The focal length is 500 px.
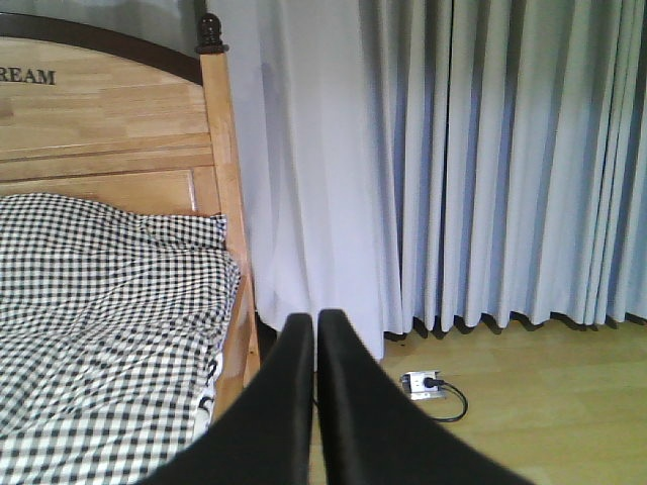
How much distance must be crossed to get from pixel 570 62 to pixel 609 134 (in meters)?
0.271

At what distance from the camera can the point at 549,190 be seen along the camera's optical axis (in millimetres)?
1680

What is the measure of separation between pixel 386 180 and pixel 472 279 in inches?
19.35

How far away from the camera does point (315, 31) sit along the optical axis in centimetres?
141.5

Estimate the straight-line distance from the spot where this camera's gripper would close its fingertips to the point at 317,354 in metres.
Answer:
0.020

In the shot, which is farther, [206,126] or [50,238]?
[206,126]

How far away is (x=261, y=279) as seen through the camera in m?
1.560

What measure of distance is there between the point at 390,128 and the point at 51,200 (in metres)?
0.989

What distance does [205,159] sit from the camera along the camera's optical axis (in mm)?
1394

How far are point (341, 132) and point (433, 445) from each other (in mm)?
1458

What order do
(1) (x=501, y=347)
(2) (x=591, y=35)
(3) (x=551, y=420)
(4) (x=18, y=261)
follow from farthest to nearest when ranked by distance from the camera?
1. (1) (x=501, y=347)
2. (2) (x=591, y=35)
3. (3) (x=551, y=420)
4. (4) (x=18, y=261)

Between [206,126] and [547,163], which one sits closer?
[206,126]

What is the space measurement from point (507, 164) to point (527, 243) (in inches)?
11.87

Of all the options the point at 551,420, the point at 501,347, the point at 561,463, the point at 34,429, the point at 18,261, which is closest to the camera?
the point at 34,429

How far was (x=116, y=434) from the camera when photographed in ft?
2.221

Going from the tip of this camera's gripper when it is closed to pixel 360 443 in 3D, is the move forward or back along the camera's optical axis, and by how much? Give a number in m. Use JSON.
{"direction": "back", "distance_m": 0.053}

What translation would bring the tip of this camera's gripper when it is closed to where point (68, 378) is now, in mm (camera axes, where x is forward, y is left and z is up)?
(683, 392, -219)

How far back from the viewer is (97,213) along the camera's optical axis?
1343mm

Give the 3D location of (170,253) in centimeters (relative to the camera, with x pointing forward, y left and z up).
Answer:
(128.9, 37.1, -8.1)

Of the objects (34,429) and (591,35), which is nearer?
(34,429)

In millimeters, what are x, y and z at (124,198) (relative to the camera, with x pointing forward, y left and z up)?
(1417, 535, 65)

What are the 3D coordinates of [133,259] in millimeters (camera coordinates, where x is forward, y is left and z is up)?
(1242, 446, -93)

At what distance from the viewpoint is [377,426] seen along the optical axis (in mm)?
72

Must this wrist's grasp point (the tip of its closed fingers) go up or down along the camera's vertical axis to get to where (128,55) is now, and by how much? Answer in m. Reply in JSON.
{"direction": "up", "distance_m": 0.463}

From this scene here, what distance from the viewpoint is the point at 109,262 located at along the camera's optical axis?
122.4cm

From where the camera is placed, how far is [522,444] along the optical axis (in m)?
1.362

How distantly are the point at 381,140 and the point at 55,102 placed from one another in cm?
93.4
